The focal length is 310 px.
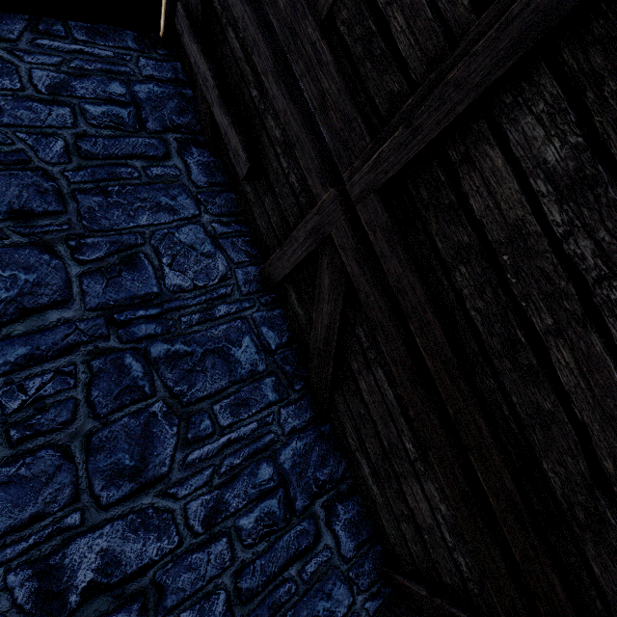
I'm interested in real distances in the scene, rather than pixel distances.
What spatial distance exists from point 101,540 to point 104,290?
1.66 m

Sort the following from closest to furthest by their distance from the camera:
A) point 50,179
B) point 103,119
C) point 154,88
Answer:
point 50,179 → point 103,119 → point 154,88

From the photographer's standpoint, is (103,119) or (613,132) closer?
(613,132)

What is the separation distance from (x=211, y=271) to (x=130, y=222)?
2.47 feet

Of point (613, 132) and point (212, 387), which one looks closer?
point (613, 132)

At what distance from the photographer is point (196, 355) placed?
2520mm

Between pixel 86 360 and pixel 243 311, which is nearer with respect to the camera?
pixel 86 360

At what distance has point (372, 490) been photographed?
2.64 m

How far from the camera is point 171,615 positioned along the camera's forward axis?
1978 mm

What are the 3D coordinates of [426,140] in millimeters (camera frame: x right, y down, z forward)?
(525, -748, 1372)

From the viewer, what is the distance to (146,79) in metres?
3.07

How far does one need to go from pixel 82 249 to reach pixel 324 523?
2944 mm

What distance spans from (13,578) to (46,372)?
113cm

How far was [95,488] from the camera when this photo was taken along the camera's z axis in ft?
6.51

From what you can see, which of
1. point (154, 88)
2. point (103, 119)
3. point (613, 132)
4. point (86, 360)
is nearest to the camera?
point (613, 132)

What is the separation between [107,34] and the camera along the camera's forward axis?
301cm

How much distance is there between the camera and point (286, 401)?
2.77m

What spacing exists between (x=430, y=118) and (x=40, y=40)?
3.49m

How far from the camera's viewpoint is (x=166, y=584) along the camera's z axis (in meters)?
2.01

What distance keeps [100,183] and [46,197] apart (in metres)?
0.39

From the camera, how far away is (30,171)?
2342 millimetres

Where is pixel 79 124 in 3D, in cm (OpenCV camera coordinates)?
(-195, -156, 262)

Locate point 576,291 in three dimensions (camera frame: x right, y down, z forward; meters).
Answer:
(1.02, -0.06, 1.17)
